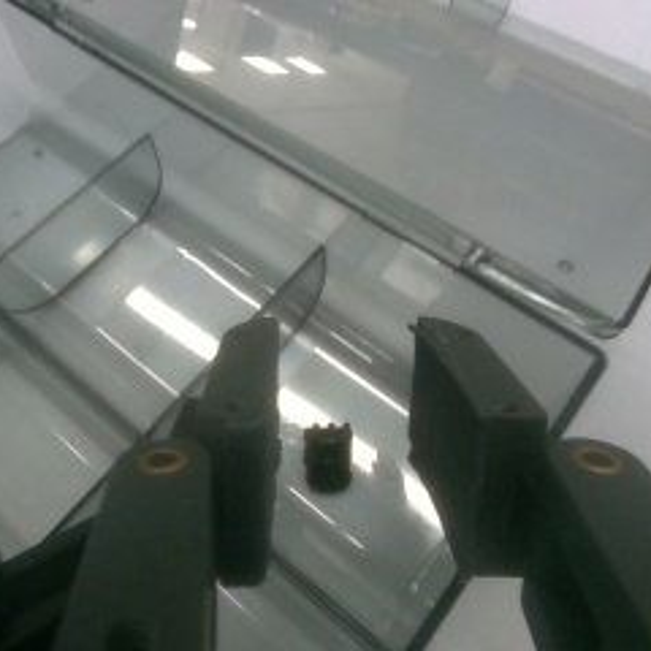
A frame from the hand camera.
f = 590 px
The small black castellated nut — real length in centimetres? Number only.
1.6
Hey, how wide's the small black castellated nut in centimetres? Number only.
1.1
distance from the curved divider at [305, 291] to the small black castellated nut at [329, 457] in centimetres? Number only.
3.9
